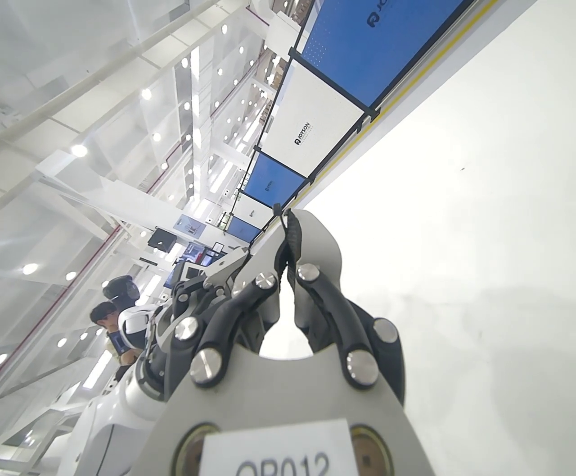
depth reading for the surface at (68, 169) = 4.15 m
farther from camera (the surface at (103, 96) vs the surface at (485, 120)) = the surface at (103, 96)
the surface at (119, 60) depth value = 4.94 m
